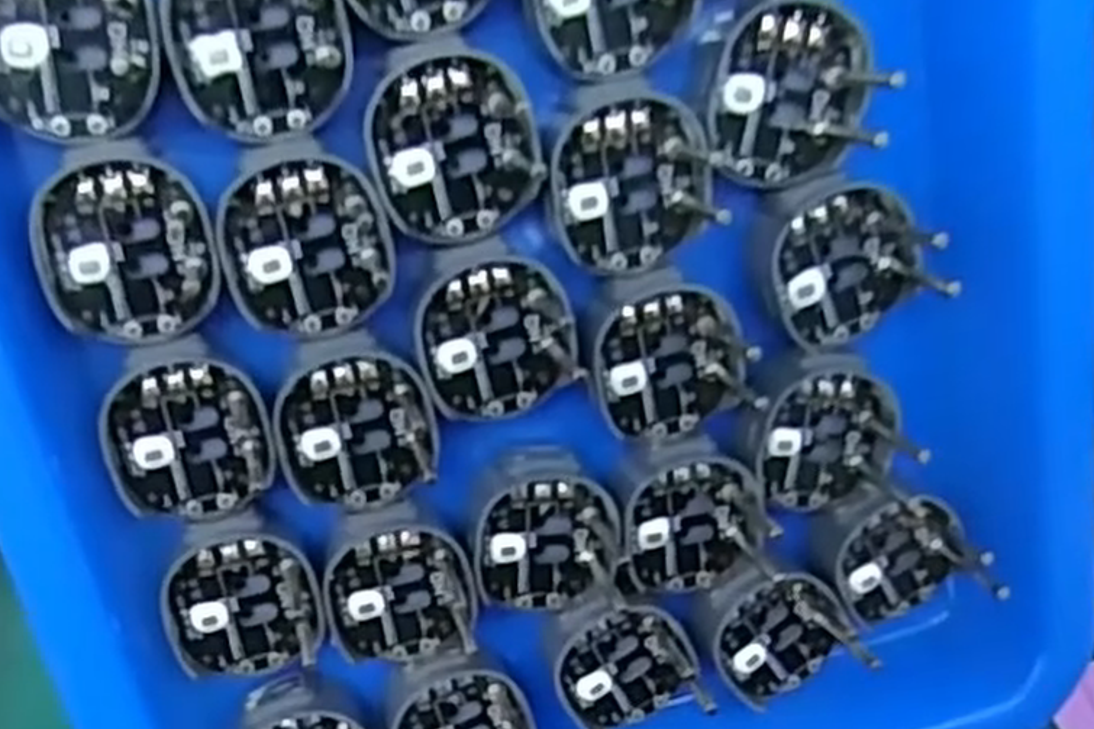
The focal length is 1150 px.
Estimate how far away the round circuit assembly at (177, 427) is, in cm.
18.1
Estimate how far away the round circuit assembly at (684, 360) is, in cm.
19.3
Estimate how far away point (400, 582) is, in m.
0.195
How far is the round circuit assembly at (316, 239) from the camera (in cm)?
17.5
